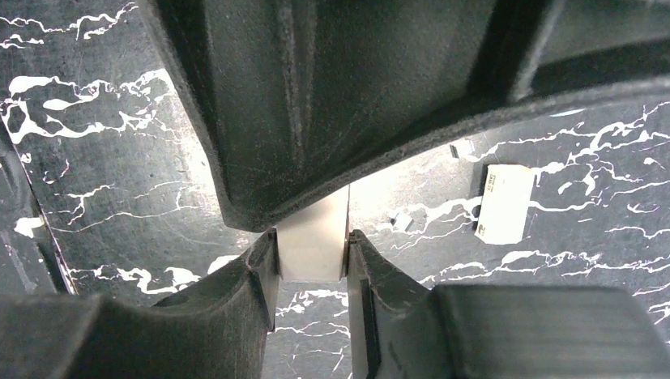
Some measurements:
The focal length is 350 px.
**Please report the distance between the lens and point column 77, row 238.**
245 mm.

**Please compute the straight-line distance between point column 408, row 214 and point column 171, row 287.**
187 mm.

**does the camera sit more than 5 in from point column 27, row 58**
Yes.

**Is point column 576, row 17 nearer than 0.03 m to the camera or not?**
No.

